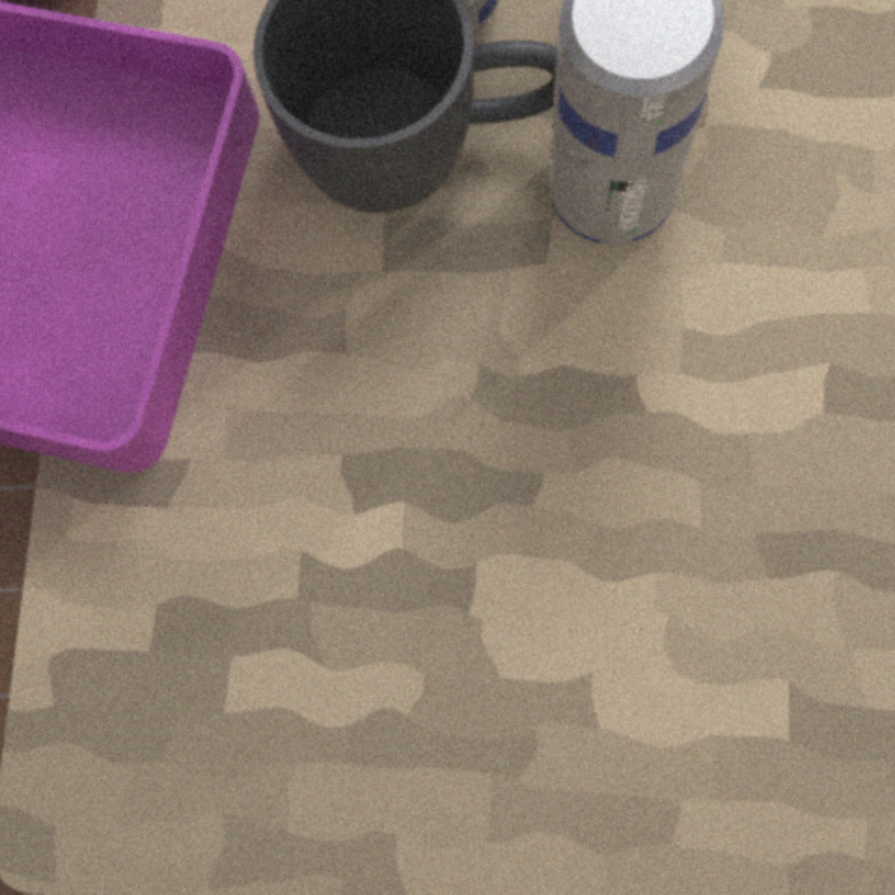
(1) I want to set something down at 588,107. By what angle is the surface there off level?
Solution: 90°
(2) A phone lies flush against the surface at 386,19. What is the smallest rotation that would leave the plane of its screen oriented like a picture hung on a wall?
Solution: 5°
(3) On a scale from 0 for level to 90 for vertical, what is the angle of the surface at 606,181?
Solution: 90°
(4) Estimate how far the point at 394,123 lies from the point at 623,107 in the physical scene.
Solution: 6.2 in
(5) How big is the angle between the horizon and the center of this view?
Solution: 76°
